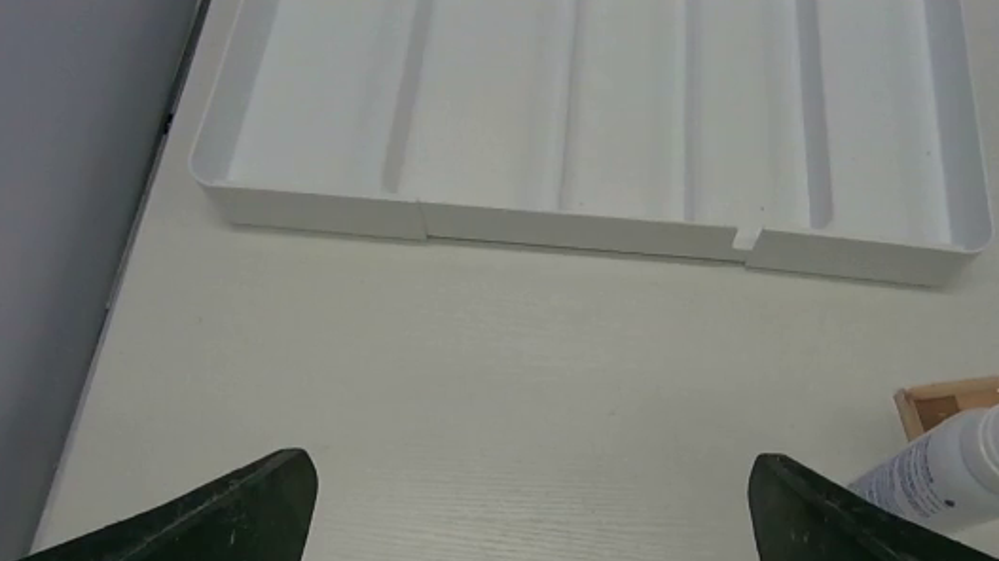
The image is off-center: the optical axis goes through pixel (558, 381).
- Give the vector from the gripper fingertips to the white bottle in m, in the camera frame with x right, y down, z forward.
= [0.158, 0.012, 0.113]
